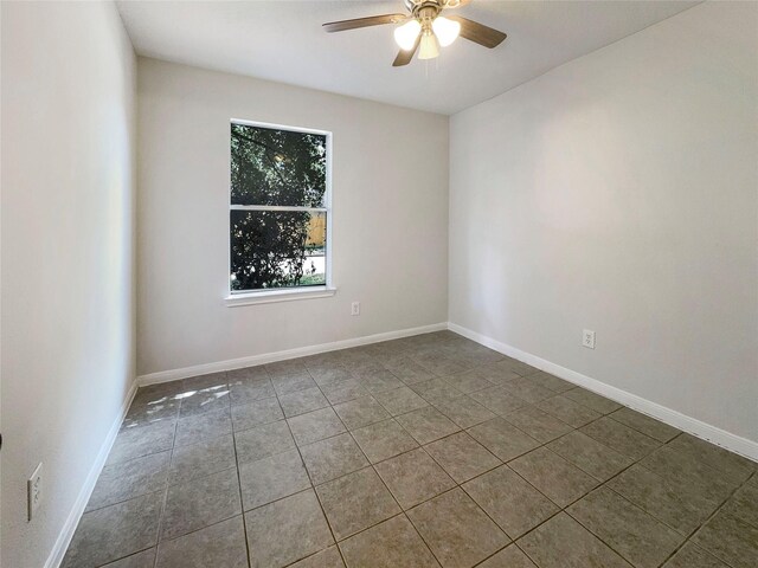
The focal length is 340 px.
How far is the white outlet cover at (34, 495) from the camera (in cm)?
110.5
